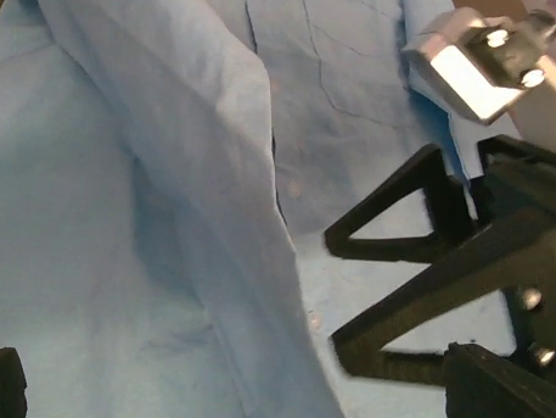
From the hand's current position, the light blue cloth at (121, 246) is to the left.
The move that takes the tool tip to the pocket, in its own frame, is 0.12 metres to the right, 0.03 metres up and 0.39 metres forward.
Moving straight along its axis, the tool tip reaches the level of the light blue cloth after 0.16 metres.
